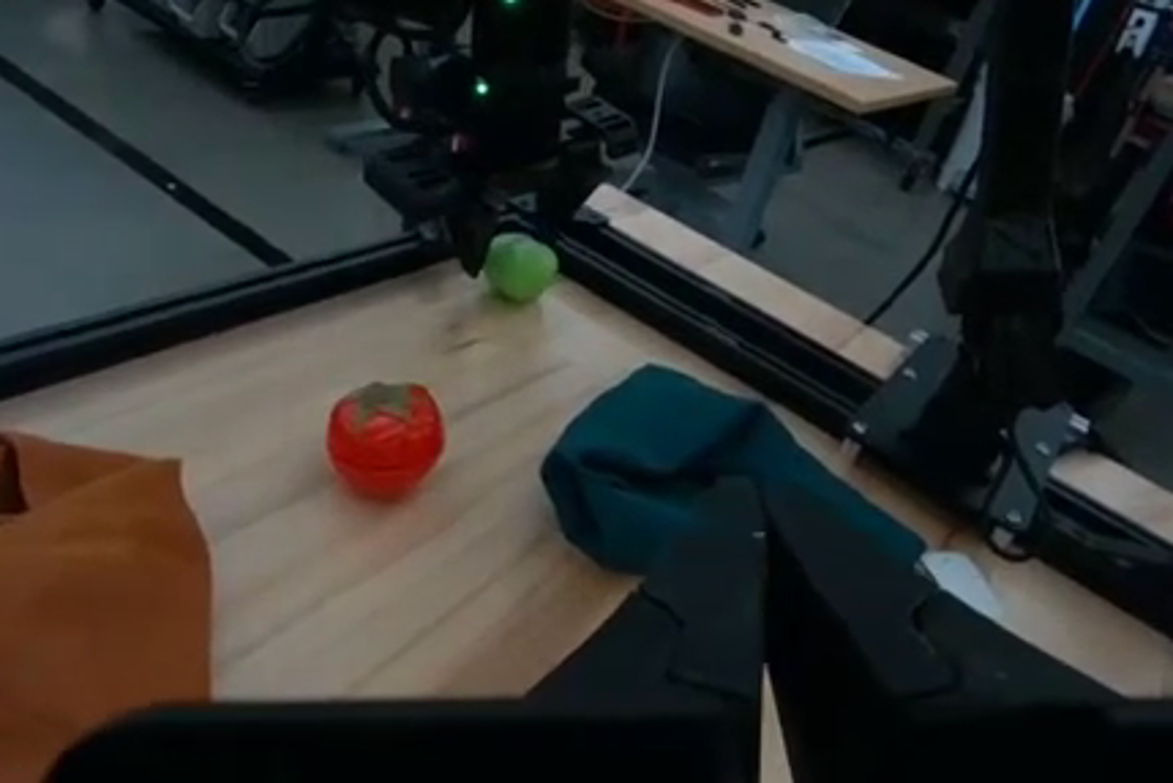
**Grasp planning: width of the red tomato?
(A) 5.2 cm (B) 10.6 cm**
(A)

